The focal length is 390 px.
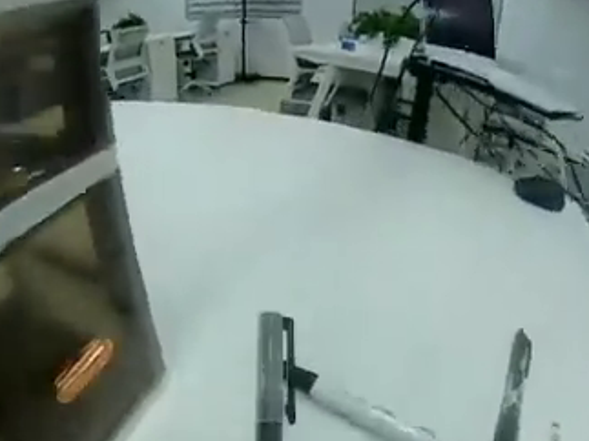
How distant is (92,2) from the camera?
111 millimetres

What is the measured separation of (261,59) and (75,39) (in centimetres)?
468.8

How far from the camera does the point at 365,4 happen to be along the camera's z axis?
400.1 cm

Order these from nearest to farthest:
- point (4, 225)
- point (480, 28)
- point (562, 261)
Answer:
point (4, 225) < point (562, 261) < point (480, 28)

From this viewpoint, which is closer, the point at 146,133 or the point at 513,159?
the point at 146,133

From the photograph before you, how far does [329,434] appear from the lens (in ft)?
0.629

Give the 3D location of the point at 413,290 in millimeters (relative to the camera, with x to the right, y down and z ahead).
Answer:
(99, 55, 306)

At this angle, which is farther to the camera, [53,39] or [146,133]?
[146,133]

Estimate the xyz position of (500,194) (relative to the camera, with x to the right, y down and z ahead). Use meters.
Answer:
(0.301, -0.053, 0.511)

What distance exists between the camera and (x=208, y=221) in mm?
372

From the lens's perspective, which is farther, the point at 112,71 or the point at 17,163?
the point at 112,71

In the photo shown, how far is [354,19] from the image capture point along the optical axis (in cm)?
299.0

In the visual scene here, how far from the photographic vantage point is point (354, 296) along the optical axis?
11.61 inches

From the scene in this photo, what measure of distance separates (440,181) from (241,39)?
4.359 meters

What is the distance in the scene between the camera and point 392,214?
413 mm

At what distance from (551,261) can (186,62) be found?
13.905ft

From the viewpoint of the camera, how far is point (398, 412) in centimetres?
20.6

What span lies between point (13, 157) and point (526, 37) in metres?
4.799

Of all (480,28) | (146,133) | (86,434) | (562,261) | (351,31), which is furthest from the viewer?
(351,31)

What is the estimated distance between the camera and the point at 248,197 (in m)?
0.419

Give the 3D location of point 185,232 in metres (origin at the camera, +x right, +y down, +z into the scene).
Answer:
(-0.103, 0.009, 0.355)

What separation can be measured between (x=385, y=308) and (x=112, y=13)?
19.618 ft

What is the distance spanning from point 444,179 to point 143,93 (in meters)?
3.564
